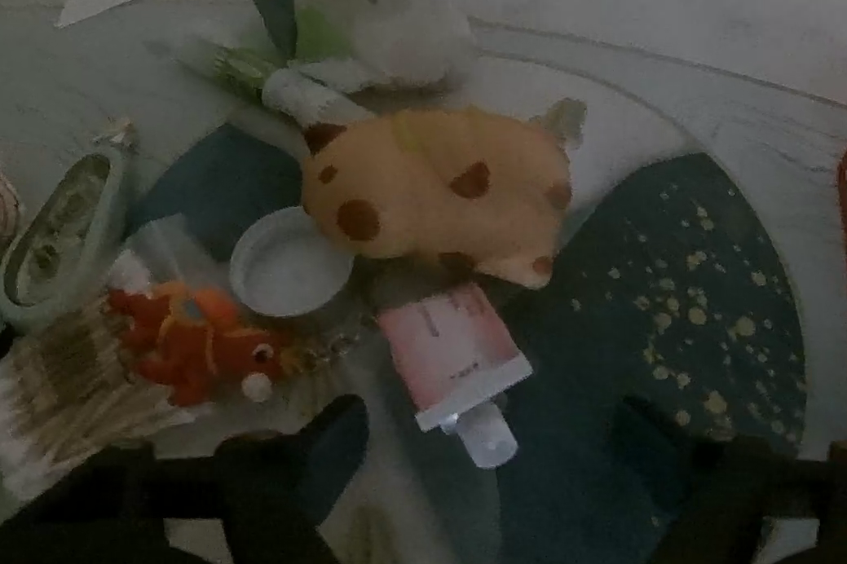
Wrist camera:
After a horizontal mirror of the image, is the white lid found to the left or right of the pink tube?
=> Right
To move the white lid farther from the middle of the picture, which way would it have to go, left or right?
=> Left
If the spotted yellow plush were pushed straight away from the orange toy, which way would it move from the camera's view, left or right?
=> Right
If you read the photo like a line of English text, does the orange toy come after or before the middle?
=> Before
